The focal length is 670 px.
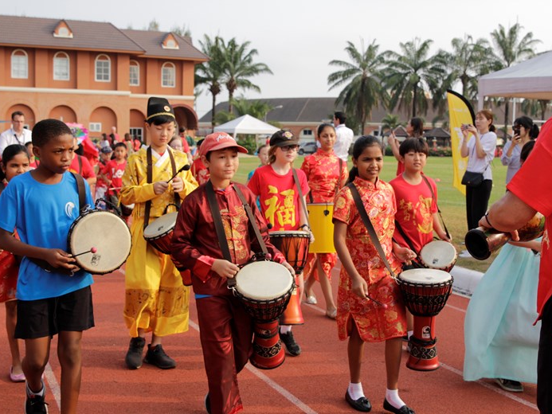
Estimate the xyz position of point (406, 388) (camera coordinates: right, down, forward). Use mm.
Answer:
(1059, 1475, 5373)

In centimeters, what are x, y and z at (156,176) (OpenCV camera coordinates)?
(-104, -27, 583)

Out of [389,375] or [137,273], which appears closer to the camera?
[389,375]

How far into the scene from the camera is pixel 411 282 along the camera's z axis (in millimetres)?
4559

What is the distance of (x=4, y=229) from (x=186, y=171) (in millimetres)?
2092

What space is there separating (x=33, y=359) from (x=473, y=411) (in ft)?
10.3

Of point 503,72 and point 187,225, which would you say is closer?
point 187,225

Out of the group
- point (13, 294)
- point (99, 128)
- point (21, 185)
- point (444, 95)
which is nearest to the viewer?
point (21, 185)

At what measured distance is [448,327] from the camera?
710 centimetres

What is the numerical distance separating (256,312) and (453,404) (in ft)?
6.39

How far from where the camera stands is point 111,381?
548 centimetres

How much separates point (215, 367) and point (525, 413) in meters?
2.36

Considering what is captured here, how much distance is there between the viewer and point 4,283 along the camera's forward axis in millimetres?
5146

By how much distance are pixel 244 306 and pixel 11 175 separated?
105 inches

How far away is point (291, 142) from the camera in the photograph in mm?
6740

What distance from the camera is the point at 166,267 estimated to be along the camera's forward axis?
5.82 metres

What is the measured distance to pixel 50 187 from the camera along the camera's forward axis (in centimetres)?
424

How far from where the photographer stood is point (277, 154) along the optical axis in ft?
22.4

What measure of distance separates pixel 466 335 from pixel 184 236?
250 centimetres

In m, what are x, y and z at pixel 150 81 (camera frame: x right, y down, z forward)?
(-10.10, -10.07, 53.59)

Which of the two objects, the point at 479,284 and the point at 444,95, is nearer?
the point at 479,284

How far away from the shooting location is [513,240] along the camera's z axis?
3.17 metres

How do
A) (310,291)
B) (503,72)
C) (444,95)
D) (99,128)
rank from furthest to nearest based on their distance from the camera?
(444,95)
(99,128)
(503,72)
(310,291)
